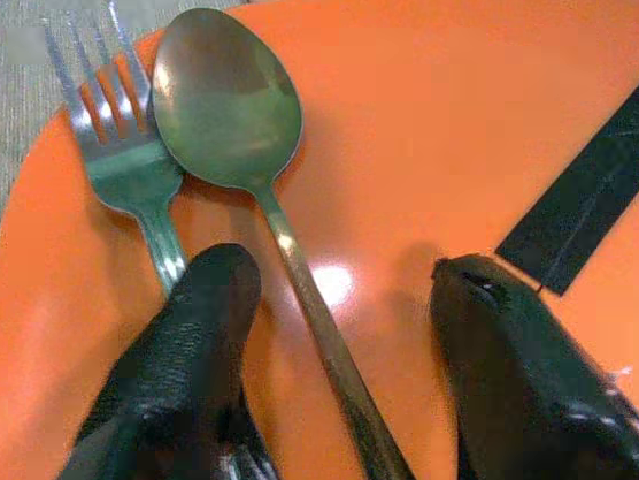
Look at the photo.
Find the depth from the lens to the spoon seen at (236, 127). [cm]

12 cm

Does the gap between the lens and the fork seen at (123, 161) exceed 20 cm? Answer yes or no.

No

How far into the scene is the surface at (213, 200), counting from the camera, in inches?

5 in

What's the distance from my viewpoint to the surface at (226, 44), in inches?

5 in

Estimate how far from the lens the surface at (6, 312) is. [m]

0.10 m

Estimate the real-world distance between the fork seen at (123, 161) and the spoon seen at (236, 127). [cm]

3 cm

